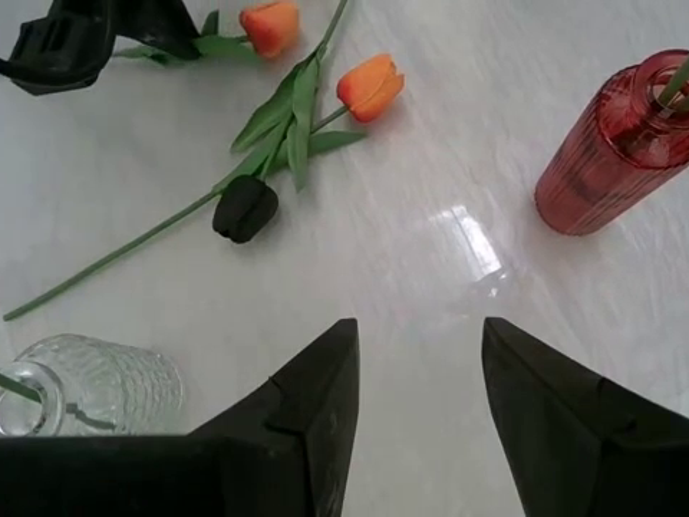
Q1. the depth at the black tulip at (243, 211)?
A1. Close to 11.7 in.

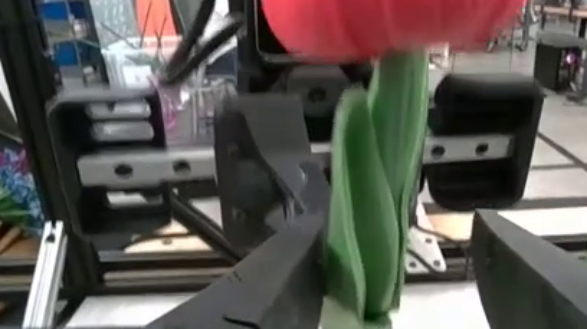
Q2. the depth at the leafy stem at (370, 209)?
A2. Close to 3.6 in.

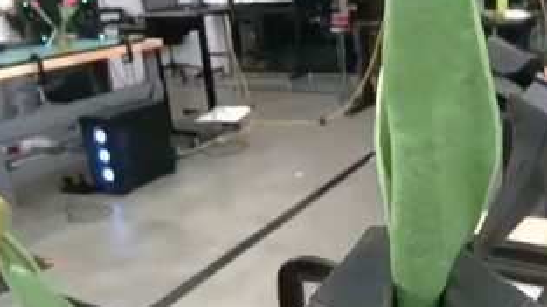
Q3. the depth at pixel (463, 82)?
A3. Close to 3.0 in.

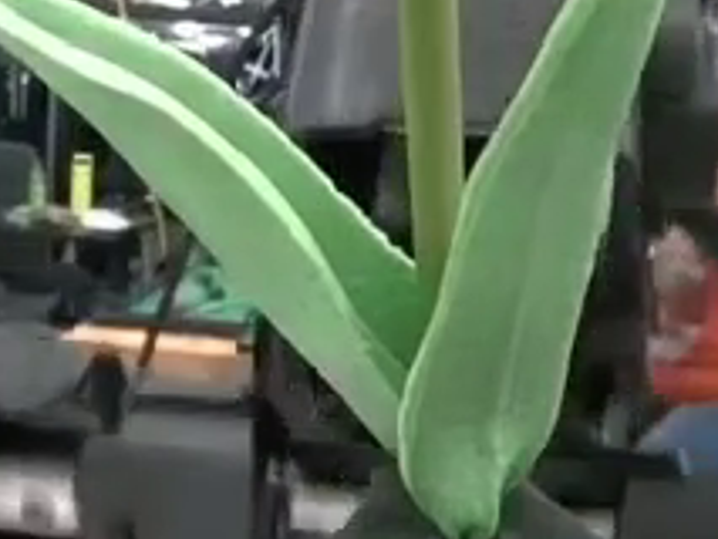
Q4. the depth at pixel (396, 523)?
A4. Close to 3.6 in.

